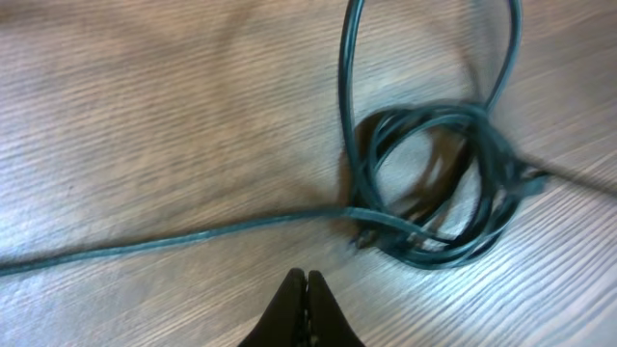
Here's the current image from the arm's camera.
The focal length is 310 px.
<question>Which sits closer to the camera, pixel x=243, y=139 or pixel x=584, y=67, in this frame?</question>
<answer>Pixel x=243, y=139 is closer to the camera.</answer>
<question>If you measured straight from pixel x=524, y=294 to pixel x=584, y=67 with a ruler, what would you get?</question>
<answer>Roughly 7.7 inches.</answer>
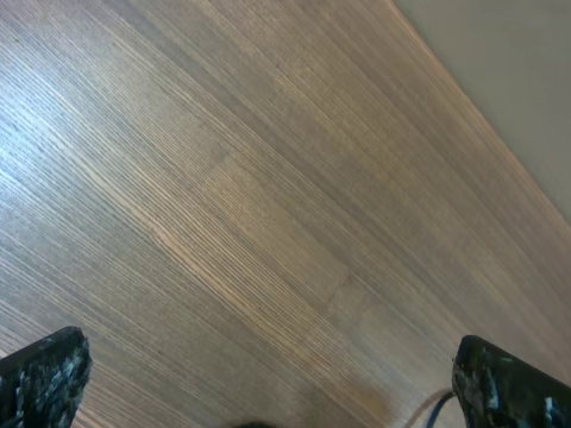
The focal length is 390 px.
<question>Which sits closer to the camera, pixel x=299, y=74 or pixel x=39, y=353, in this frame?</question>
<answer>Pixel x=39, y=353 is closer to the camera.</answer>
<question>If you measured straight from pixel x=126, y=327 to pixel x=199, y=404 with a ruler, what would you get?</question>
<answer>Roughly 3.4 inches.</answer>
